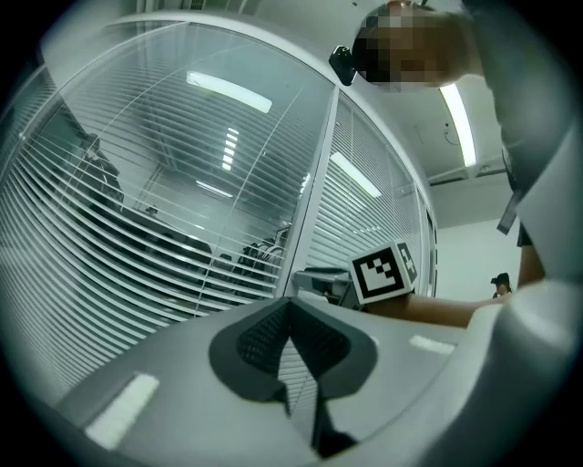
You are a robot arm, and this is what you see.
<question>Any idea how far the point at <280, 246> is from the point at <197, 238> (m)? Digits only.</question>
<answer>0.179</answer>
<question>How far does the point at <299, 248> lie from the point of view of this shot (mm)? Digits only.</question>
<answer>313</answer>
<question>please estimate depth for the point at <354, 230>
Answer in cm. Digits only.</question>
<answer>45.5</answer>
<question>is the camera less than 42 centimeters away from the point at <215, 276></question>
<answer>Yes</answer>
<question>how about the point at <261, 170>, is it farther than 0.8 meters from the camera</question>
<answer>No</answer>
